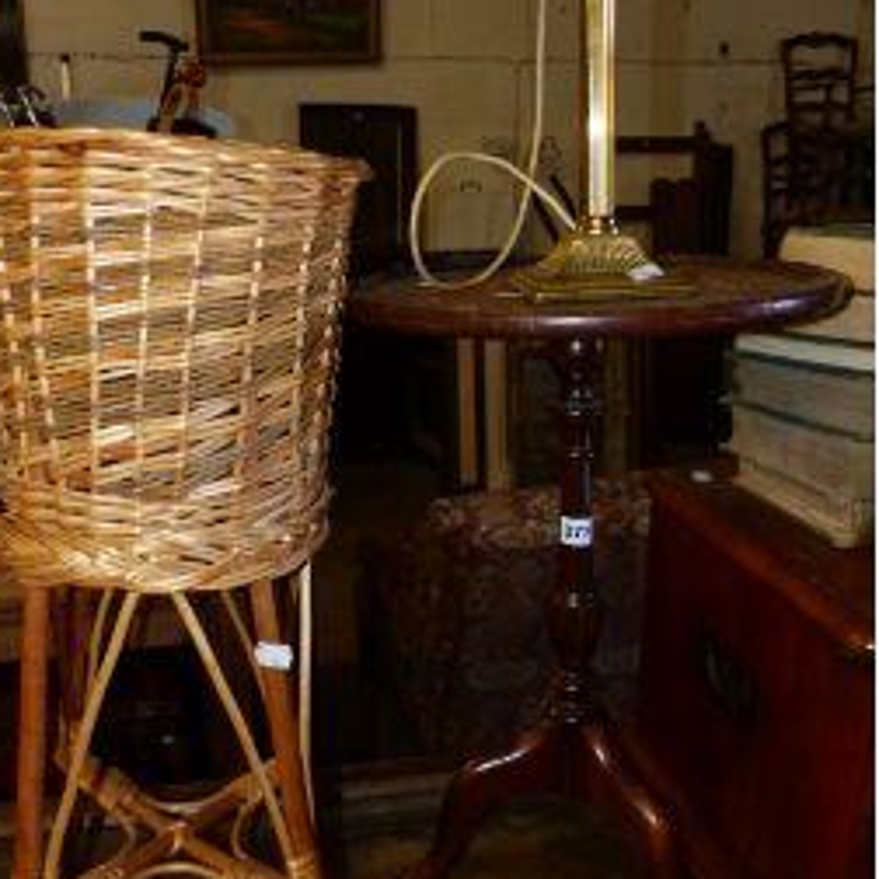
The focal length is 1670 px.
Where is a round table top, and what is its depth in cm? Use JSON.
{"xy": [608, 319], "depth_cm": 126.5}
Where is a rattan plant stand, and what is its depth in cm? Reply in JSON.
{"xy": [158, 493], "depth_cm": 125.6}
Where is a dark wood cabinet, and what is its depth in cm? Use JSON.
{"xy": [765, 727], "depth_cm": 156.8}
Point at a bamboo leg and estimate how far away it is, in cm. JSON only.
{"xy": [26, 845], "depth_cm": 133.9}
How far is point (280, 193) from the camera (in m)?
1.22
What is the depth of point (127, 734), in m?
2.04
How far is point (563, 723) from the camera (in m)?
1.57
